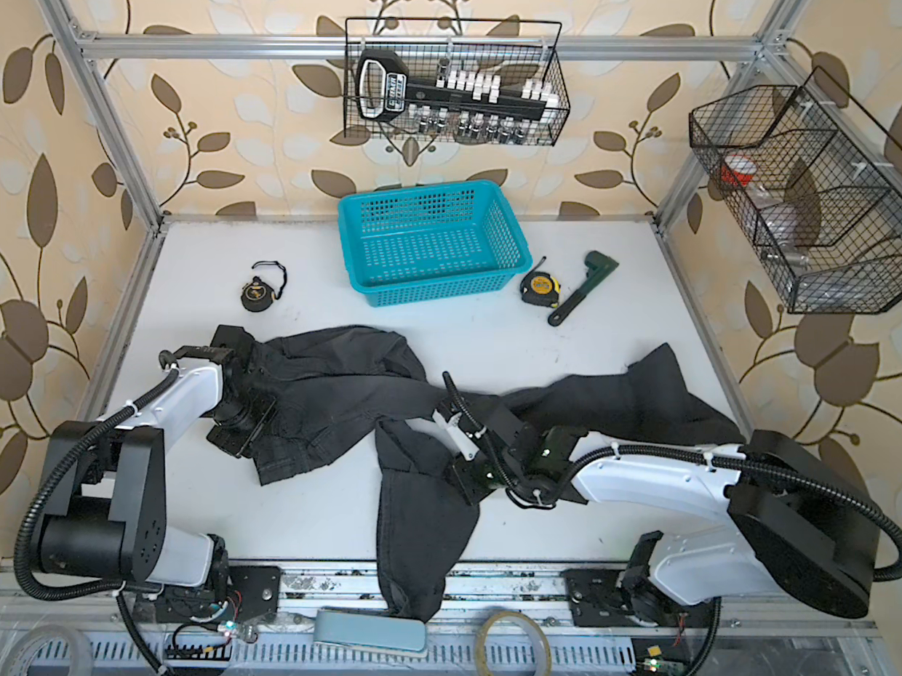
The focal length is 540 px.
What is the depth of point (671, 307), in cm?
108.1
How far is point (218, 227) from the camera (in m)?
1.229
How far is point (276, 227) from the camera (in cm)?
122.7
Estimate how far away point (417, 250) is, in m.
1.176
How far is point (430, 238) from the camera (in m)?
1.200
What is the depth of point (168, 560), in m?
0.551
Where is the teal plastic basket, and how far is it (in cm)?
(433, 242), 119.2 cm
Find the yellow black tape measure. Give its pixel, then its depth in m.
(540, 288), 1.069 m
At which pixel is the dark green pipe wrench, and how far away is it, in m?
(599, 266), 1.125 m
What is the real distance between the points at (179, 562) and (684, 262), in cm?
116.2
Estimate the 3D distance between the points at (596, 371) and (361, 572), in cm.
53.0
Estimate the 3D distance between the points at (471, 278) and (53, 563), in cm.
77.4
